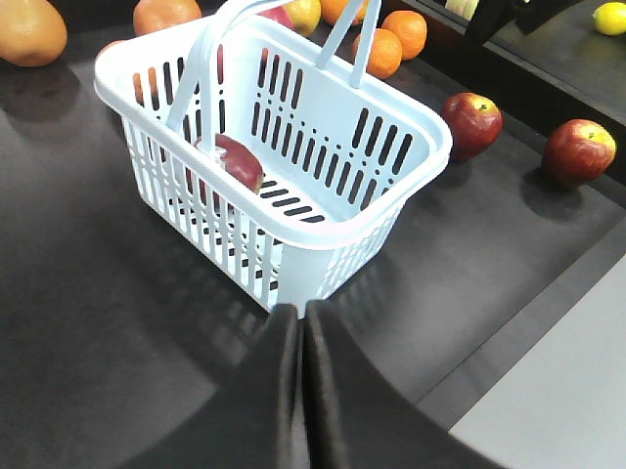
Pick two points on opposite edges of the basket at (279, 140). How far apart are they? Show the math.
Physical size ≈ 24.6 cm
Edges: (153, 208), (387, 84)
Size in pixels = √((387 - 153)² + (208 - 84)²) = 265 px
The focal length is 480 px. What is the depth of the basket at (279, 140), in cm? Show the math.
Depth = focal length × physical size / size in pixels = 480 × 24.6 / 265 = 44.6 cm
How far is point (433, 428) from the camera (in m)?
0.068
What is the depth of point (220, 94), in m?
0.524
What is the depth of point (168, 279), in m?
0.440
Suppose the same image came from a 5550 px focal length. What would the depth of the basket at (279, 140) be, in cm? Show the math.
Depth = focal length × physical size / size in pixels = 5550 × 24.6 / 265 = 515.2 cm
